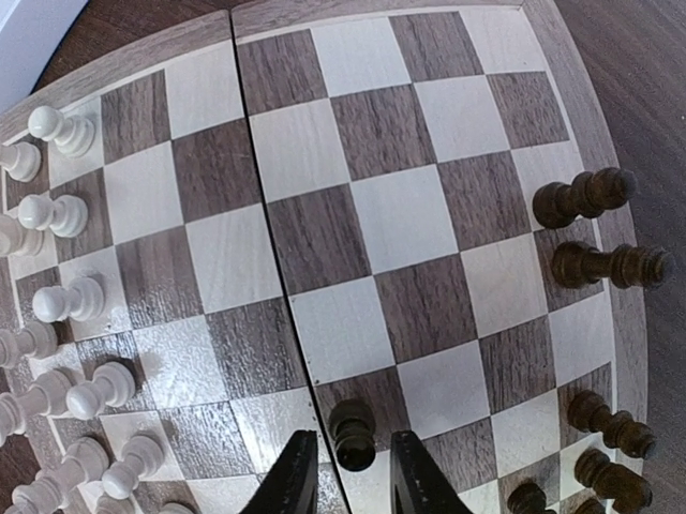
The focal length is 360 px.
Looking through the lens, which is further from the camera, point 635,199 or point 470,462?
point 635,199

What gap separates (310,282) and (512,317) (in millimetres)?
71

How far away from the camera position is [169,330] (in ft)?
0.366

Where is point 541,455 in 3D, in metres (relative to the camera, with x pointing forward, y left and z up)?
(0.118, -0.079, -0.082)

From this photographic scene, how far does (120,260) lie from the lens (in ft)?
0.364

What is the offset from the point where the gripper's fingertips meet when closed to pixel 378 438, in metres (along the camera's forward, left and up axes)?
(0.022, -0.009, -0.009)

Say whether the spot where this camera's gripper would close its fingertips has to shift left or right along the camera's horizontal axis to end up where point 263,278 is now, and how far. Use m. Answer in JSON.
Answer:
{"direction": "left", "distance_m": 0.029}

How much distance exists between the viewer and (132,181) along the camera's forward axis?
11.1 cm

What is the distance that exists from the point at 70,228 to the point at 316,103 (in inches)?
3.89

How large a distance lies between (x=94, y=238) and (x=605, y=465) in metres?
0.219

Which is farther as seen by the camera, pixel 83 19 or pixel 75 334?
pixel 83 19

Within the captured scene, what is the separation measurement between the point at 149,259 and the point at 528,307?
5.25 inches

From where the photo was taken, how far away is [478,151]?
0.118m

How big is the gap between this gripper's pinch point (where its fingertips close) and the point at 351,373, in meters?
0.027

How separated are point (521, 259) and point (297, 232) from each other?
0.077 meters

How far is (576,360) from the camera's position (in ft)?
0.390

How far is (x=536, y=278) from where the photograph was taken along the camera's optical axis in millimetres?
118

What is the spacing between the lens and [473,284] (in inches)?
4.60

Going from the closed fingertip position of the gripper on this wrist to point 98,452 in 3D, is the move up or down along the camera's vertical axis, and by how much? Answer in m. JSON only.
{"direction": "down", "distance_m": 0.024}

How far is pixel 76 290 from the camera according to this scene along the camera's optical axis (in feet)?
0.326

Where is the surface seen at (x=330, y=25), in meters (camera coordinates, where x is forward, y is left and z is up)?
(0.116, 0.006, 0.084)

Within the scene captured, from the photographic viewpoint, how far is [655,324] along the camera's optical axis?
0.147 metres

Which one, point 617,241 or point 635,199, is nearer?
point 617,241

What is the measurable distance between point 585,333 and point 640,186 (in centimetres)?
9.6

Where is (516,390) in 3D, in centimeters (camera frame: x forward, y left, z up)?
(11.7, -6.1, -5.0)
